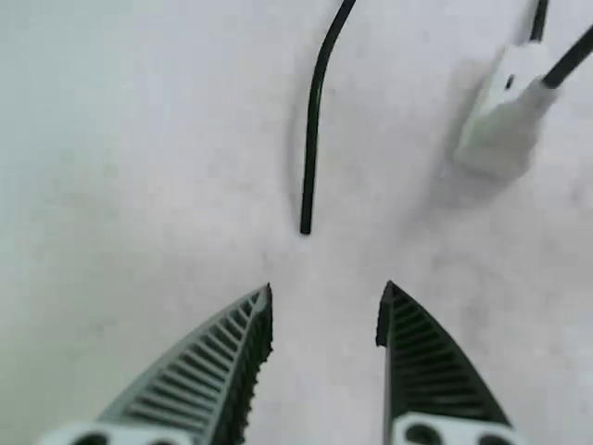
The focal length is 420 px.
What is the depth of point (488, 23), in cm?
19.3
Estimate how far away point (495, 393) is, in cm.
16.7
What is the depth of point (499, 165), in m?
0.171
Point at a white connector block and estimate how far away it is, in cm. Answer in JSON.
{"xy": [501, 130], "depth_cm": 15.3}
